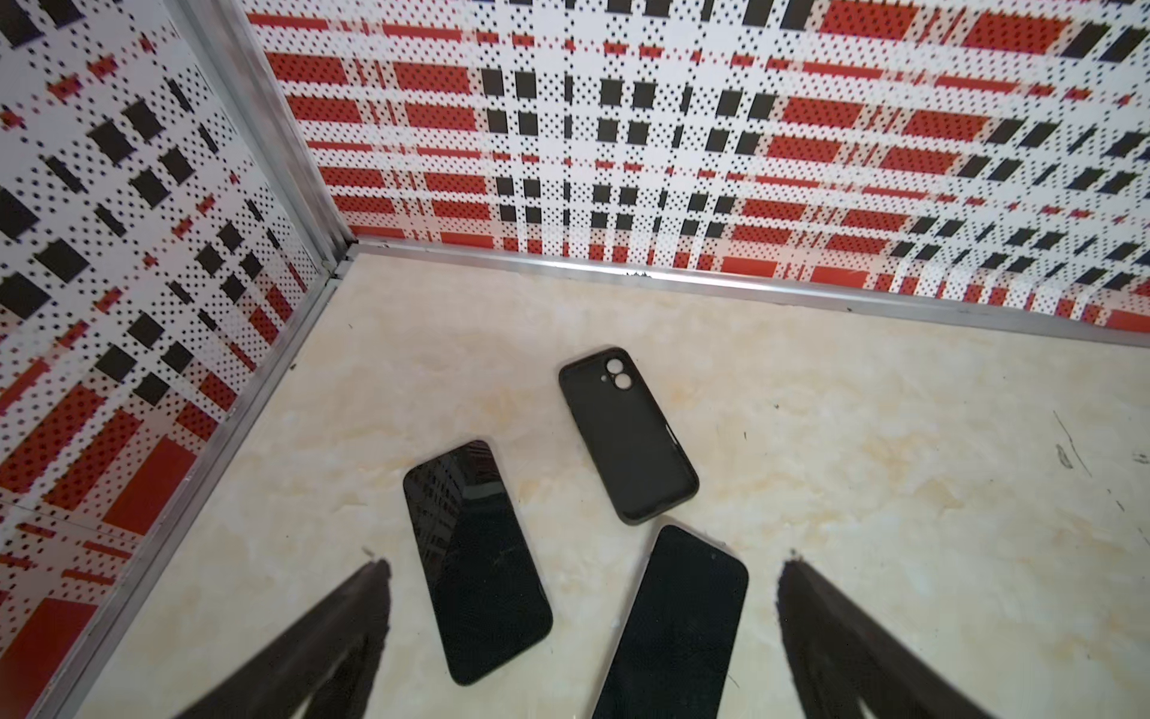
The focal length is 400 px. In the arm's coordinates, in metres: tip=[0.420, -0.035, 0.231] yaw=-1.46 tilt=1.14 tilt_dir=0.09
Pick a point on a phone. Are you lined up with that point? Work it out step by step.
Phone: at (489, 600)
Going straight down, the gripper lands at: (562, 661)
Gap right in the picture ≈ -0.052 m
Gap up in the picture ≈ 0.033 m
Picture right, in the arm's axes = (cos(yaw), sin(yaw)) = (cos(-1.46), sin(-1.46)) = (0.111, -0.994)
Picture up, in the arm's axes = (-sin(yaw), cos(yaw)) = (0.994, 0.111)
Move = gap right · picture right + gap up · picture up = -0.052 · (0.111, -0.994) + 0.033 · (0.994, 0.111) = (0.027, 0.055) m
Target = tip + move = (0.420, -0.035) + (0.027, 0.055) = (0.447, 0.020) m
Length of the move = √(0.027² + 0.055²) = 0.061 m
Lined up (within 0.02 m)? 0.061 ≥ 0.02, so no
